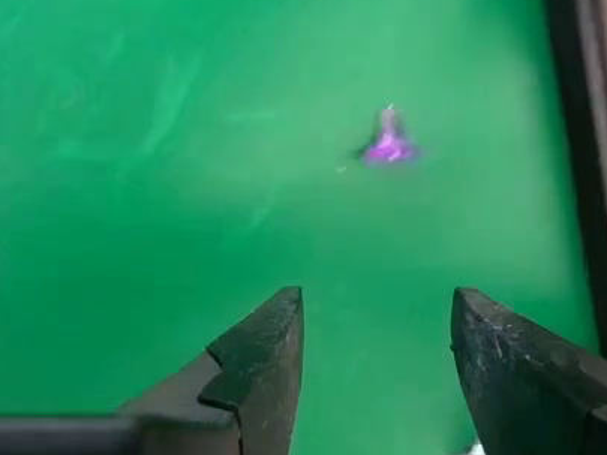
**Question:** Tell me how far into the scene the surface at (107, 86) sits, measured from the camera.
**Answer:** about 15.5 centimeters

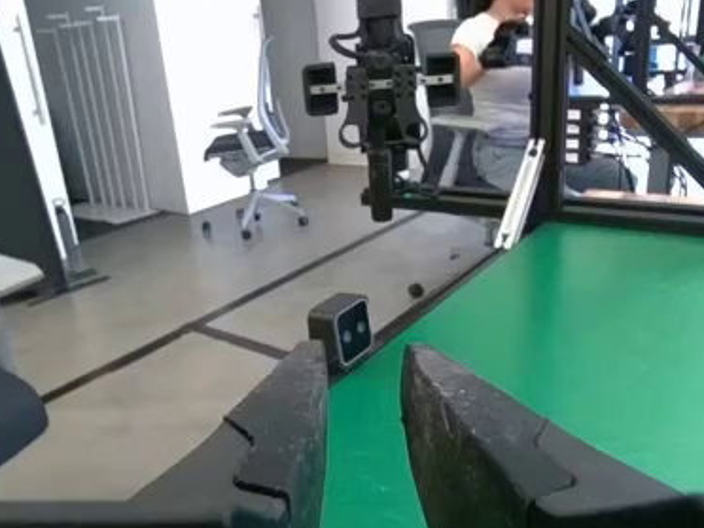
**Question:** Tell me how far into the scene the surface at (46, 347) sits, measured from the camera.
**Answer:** about 239.1 centimeters

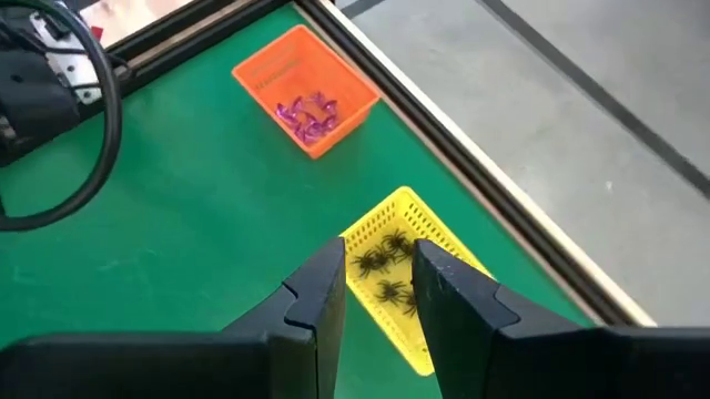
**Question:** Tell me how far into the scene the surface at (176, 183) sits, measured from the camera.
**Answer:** about 45.2 centimeters

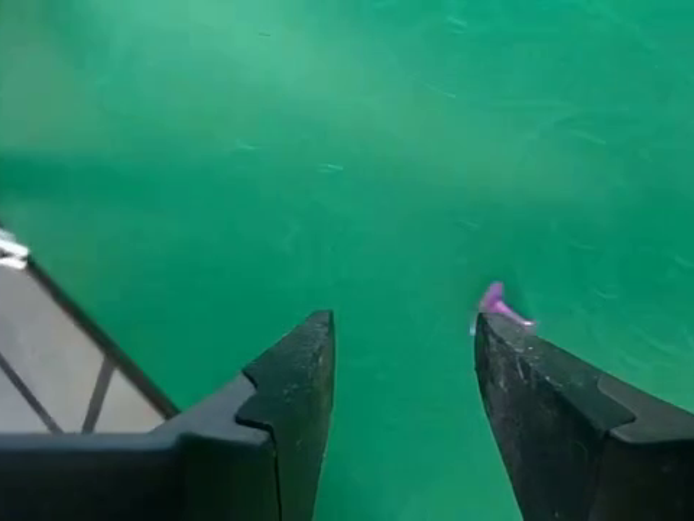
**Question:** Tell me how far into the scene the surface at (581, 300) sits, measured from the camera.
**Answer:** about 16.9 centimeters

